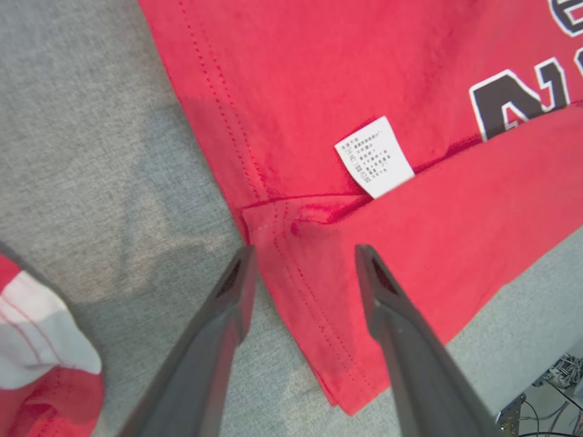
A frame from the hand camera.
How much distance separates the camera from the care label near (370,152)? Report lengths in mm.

~132 millimeters

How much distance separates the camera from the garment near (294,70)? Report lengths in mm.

~119 millimeters

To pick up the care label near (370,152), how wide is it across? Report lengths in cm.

~2.6 centimeters

